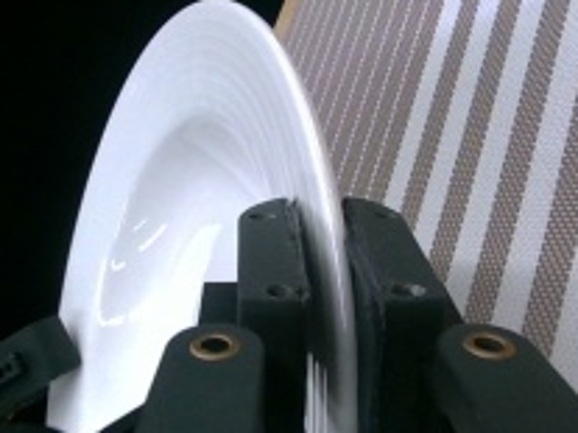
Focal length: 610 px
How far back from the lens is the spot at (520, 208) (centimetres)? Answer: 20.7 centimetres.
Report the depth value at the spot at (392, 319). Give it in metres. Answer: 0.074 metres.
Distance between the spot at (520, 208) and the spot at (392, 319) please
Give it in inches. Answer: 5.9 inches.
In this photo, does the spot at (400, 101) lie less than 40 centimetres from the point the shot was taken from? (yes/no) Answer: Yes.
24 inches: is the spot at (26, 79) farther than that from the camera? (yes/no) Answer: Yes.
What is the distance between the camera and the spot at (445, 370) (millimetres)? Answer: 69 millimetres.
